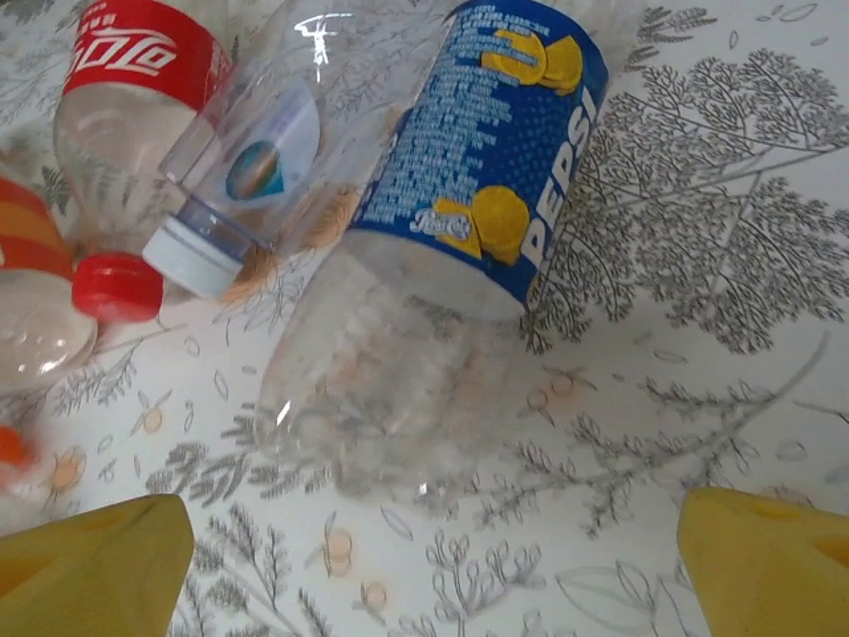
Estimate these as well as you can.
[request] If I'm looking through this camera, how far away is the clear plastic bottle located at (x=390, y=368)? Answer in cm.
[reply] 12.3 cm.
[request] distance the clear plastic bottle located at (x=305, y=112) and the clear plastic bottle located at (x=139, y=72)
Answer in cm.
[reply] 6.7 cm.
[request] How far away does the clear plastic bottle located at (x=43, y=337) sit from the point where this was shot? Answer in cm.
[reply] 20.9 cm.
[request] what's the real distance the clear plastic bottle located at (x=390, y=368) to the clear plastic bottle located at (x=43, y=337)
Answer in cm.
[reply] 17.2 cm.
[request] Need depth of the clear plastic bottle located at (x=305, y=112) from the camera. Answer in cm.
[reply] 19.5 cm.
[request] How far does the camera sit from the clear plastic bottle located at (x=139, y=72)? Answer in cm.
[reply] 19.8 cm.
